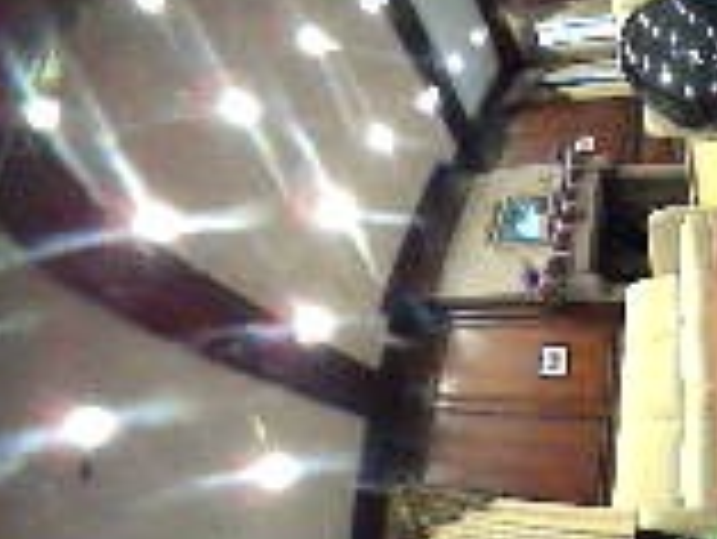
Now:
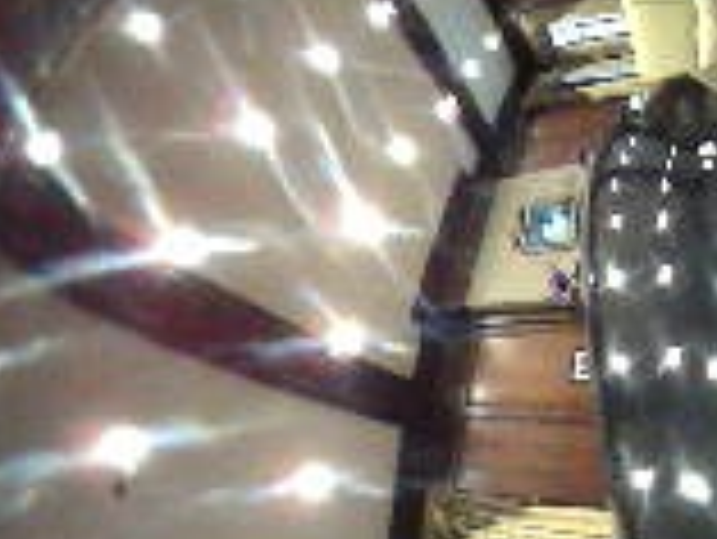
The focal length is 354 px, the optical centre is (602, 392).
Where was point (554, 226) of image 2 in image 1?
[528, 222]
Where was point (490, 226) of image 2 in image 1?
[465, 220]
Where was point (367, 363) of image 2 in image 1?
[335, 352]
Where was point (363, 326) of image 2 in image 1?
[331, 315]
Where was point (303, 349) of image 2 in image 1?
[273, 335]
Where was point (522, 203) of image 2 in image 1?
[498, 198]
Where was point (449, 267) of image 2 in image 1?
[421, 259]
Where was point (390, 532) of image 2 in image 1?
[354, 525]
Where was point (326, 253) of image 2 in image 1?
[302, 239]
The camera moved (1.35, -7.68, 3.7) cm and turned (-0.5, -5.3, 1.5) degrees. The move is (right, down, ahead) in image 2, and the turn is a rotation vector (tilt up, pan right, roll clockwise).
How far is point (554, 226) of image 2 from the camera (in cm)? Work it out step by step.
Same point in image 1: (528, 222)
Lens distortion: too large to triangulate
Depth by eye ≈ 425.1 cm
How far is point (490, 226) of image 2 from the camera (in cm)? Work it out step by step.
Same point in image 1: (465, 220)
Lens distortion: too large to triangulate
Depth by eye ≈ 460.1 cm
